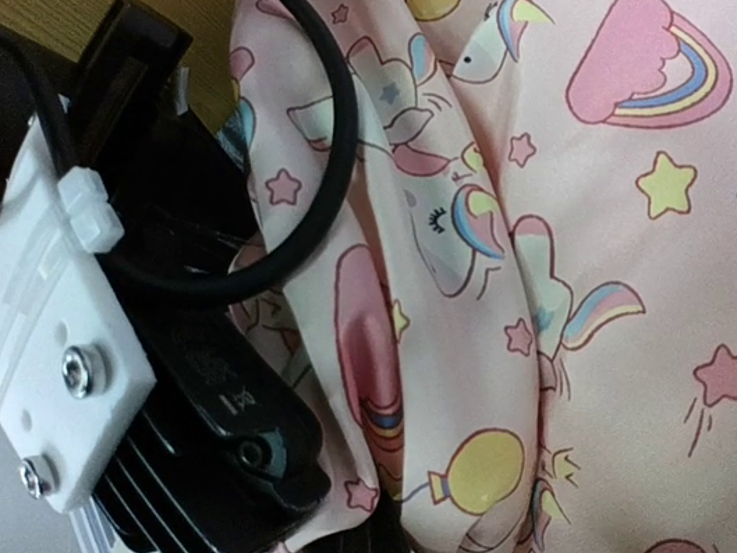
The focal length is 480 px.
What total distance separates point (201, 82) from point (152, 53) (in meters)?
0.109

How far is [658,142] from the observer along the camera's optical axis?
78 millimetres

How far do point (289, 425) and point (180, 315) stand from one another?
0.91 inches

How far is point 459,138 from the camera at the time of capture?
109 mm

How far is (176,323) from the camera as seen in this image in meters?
0.066

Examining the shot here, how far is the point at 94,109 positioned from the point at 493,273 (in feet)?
0.303

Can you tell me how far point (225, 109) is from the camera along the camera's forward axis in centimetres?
19.8

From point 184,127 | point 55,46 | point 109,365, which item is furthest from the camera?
point 55,46

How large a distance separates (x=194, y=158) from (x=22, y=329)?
61 millimetres

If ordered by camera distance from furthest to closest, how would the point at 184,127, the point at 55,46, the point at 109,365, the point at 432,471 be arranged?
1. the point at 55,46
2. the point at 184,127
3. the point at 432,471
4. the point at 109,365

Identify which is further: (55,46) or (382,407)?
(55,46)

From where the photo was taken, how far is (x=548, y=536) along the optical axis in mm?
86

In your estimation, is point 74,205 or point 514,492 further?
point 514,492

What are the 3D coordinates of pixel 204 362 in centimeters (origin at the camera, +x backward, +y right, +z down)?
(-6.3, -2.3, 1.2)

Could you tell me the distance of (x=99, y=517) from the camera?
0.930 ft

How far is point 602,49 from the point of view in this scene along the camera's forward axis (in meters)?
0.088

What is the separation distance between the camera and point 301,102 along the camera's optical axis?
0.108 m

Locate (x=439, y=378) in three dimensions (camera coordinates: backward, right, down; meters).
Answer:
(-0.085, 0.013, 0.018)

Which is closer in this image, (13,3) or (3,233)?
(3,233)

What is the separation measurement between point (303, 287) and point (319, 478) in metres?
0.036

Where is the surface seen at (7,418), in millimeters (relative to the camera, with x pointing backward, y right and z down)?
(-64, -62, 25)

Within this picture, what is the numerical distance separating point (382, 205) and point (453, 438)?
4.8cm

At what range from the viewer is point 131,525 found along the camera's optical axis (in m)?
0.057
